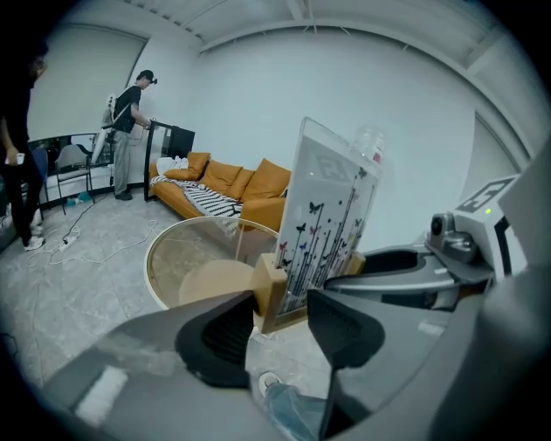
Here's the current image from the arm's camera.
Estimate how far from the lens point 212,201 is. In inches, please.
39.6 in
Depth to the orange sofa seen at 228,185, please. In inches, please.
49.1 in
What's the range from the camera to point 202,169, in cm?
146.8 cm
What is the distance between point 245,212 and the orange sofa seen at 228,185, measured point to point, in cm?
66.6 cm
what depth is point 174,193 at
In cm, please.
103.6 cm
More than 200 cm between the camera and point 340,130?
no
